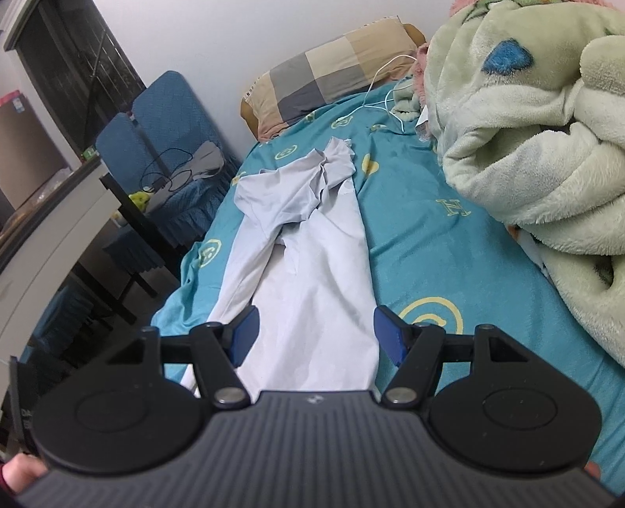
Operator: Give the pixel coordinates of the checked pillow.
Robot: x=331, y=73
Operator: Find the distance between pixel x=204, y=61 and pixel x=186, y=224. Give it in centimeters. Reply in plain English.
Robot: Roughly 78.7 centimeters in a straight line.
Operator: What distance separates pixel x=265, y=284 from the camera (centimeters)? Reply in plain English.
Robot: Close to 40.6 centimeters.
